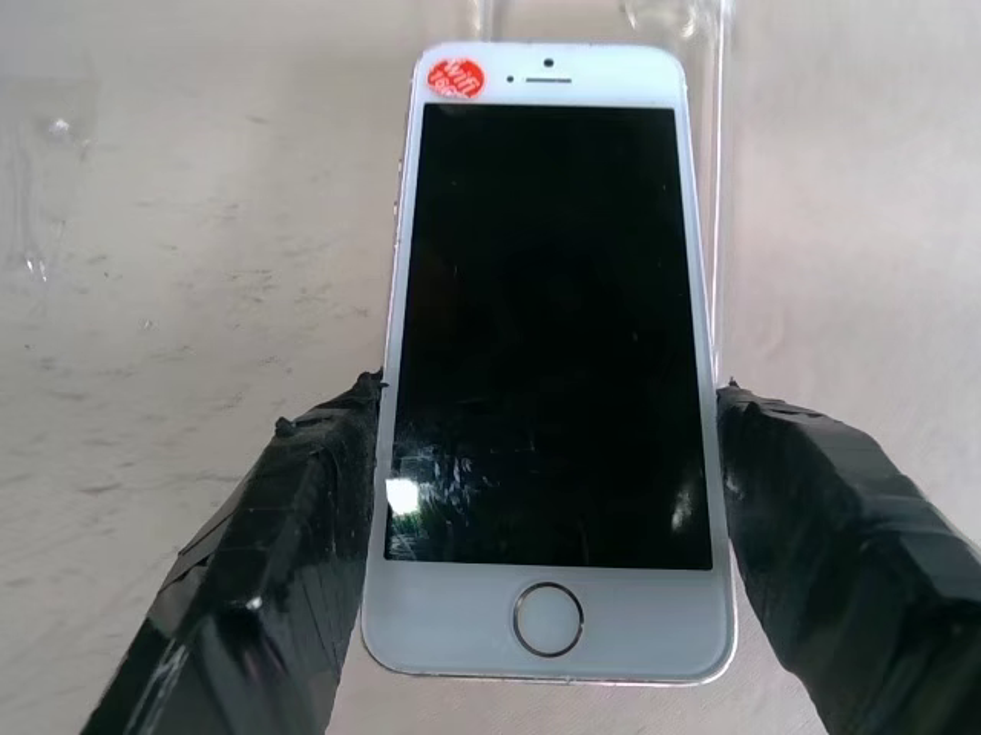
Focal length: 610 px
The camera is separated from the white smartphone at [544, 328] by 0.102 m.
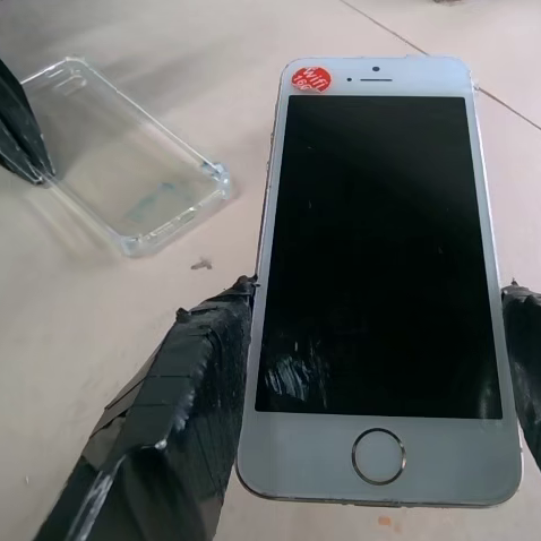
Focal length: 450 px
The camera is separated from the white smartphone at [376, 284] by 0.101 m.
